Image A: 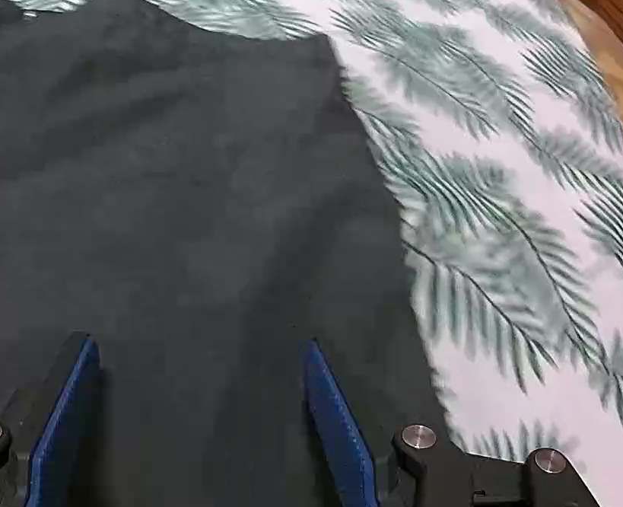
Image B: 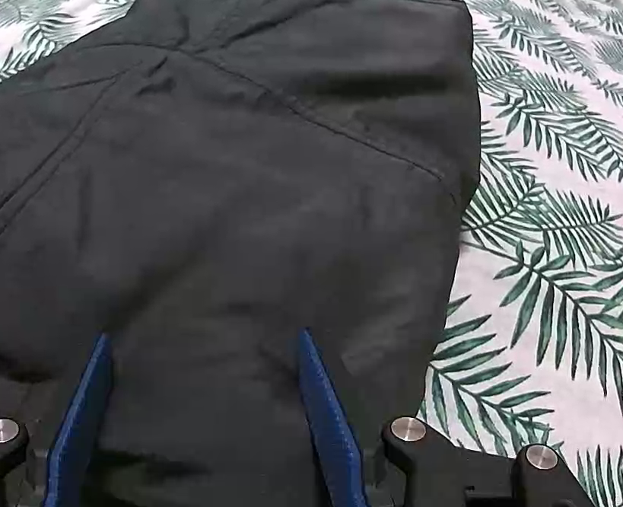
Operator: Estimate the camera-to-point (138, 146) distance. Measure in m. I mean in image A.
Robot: 0.216
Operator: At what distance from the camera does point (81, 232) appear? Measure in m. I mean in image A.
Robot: 0.175
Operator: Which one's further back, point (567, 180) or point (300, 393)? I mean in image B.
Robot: point (567, 180)
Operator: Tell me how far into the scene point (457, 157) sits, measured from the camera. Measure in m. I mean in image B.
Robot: 0.210
